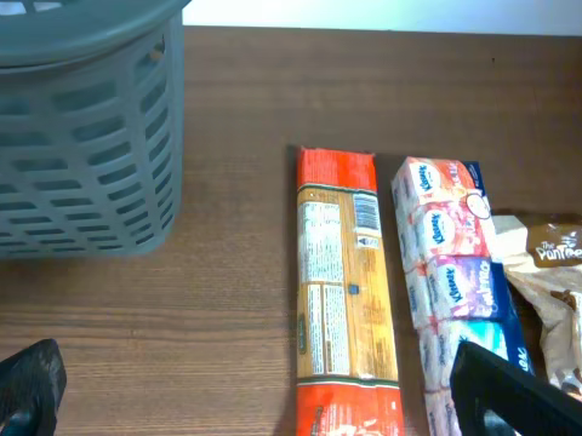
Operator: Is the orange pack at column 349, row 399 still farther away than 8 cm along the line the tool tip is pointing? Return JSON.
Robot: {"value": true}
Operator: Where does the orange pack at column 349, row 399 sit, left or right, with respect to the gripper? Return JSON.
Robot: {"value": "right"}
